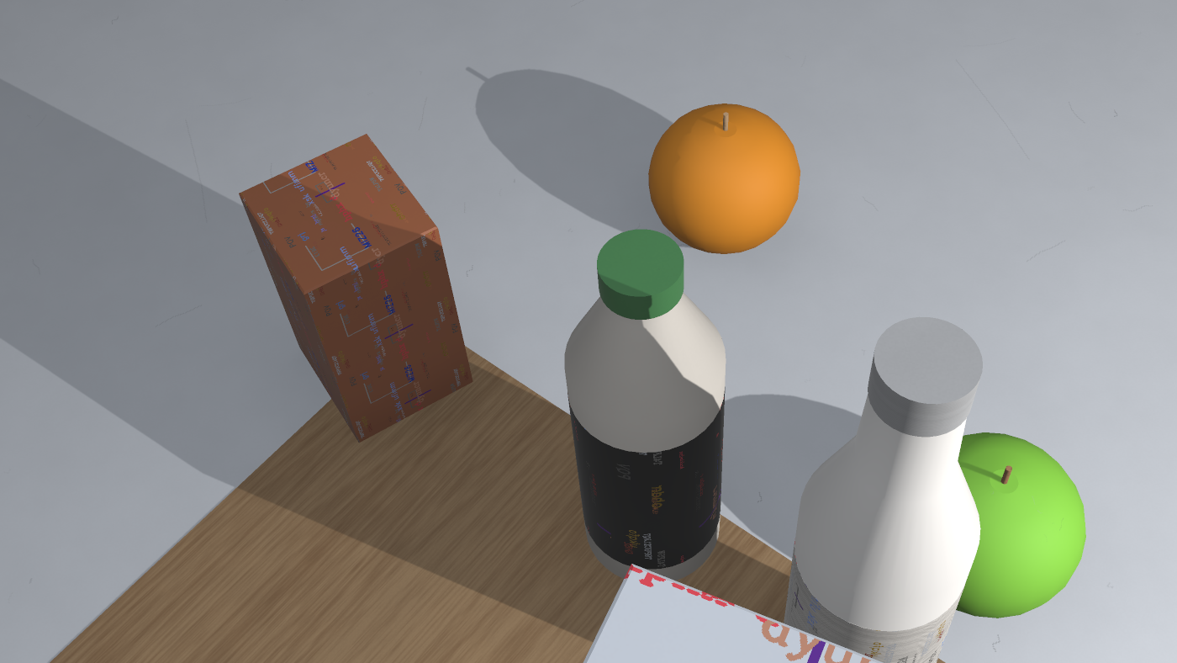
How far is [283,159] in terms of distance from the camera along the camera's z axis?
76.7 centimetres

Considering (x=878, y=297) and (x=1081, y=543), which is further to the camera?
(x=878, y=297)

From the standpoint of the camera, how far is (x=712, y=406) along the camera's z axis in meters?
0.504

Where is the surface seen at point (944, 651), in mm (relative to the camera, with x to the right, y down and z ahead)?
(150, 135, 570)

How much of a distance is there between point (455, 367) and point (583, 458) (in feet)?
0.433

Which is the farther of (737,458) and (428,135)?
(428,135)

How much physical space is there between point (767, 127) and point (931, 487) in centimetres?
29.9

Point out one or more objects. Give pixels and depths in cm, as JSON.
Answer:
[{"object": "box", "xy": [361, 284], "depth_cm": 57.1}]

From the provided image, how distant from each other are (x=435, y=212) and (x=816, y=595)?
354 millimetres

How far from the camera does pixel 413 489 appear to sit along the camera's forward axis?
0.632 metres

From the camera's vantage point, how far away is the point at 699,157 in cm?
65.7

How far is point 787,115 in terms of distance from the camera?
2.504 feet

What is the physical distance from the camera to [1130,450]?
0.622m

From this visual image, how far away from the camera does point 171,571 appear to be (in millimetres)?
614

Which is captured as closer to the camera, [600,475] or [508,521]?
[600,475]

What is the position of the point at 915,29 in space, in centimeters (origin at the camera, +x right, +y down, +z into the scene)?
(19.4, -17.9, 79.9)

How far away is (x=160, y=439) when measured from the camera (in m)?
0.658

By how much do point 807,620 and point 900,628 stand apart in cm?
3.9
